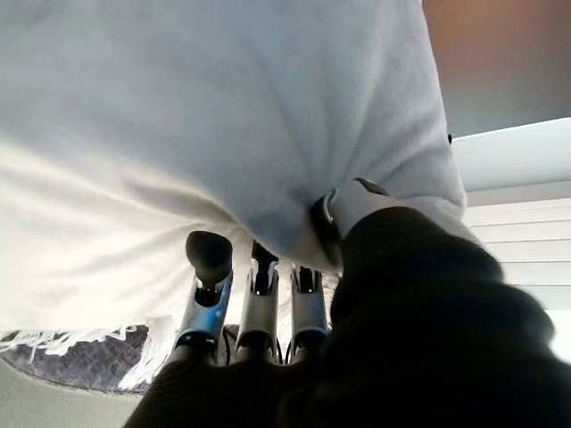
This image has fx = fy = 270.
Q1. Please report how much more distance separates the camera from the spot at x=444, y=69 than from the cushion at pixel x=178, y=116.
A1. Roughly 488 millimetres.

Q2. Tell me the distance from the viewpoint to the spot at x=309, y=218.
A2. Roughly 111 millimetres.

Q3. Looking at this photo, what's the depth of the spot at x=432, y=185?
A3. Roughly 128 millimetres.

